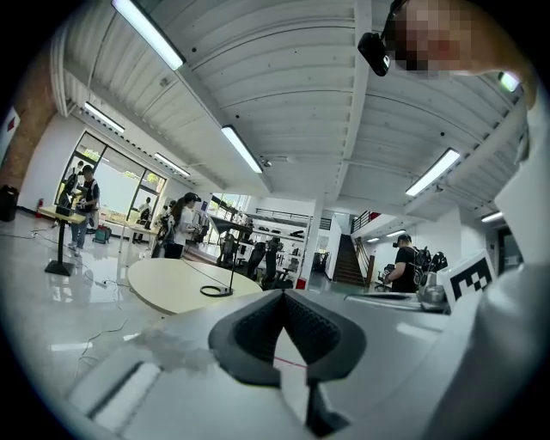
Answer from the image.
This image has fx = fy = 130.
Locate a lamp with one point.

227,225

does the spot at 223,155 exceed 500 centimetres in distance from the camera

Nope.

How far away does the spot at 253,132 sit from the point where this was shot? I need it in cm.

Around 163 centimetres.

